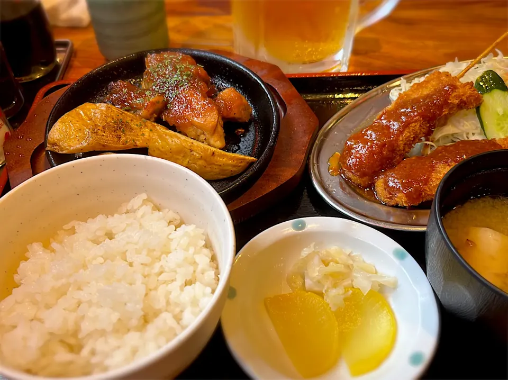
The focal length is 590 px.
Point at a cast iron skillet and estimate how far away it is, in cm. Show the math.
Position in the image: (221, 79)
Opposite edges: (70, 87), (278, 128)
Span in the image = sqrt((278 - 70)^2 + (128 - 87)^2) = 212 px
Real span ≈ 14.2 cm
Depth = focal length * real span / span in the image = 590 * 14.2 / 212 = 39.5 cm
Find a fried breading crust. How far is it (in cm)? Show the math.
Position in the image: (405, 125)
Opposite edges: (342, 174), (471, 82)
Span in the image = sqrt((471 - 342)^2 + (174 - 82)^2) = 158 px
Real span ≈ 9.8 cm
Depth = focal length * real span / span in the image = 590 * 9.8 / 158 = 36.6 cm
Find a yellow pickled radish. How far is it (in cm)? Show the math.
Position in the image: (365, 330)
Opposite edges: (364, 372), (369, 291)
Span in the image = sqrt((369 - 364)^2 + (372 - 291)^2) = 81 px
Real span ≈ 4.0 cm
Depth = focal length * real span / span in the image = 590 * 4.0 / 81 = 29.1 cm
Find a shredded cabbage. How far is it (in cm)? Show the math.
Position in the image: (334, 274)
Opposite edges: (290, 270), (396, 280)
Span in the image = sqrt((396 - 290)^2 + (280 - 270)^2) = 106 px
Real span ≈ 5.5 cm
Depth = focal length * real span / span in the image = 590 * 5.5 / 106 = 30.6 cm
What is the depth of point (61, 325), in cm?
26.1
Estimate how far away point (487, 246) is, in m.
0.291
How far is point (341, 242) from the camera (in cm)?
31.8
